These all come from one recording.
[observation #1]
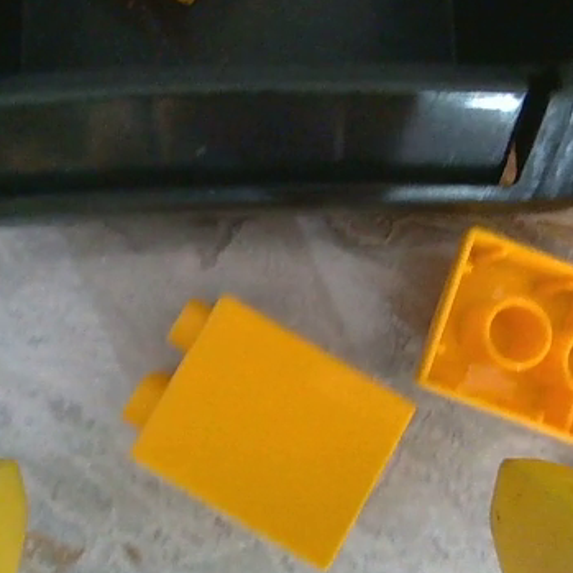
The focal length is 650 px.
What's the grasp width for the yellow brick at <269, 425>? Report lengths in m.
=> 0.038 m
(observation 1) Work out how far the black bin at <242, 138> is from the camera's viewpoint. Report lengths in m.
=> 0.107 m
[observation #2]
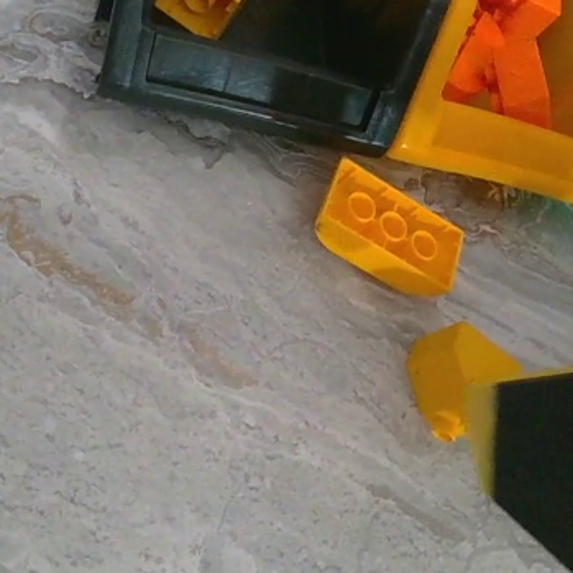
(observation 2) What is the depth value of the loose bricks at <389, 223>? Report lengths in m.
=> 0.271 m
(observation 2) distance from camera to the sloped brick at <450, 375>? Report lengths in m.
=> 0.247 m
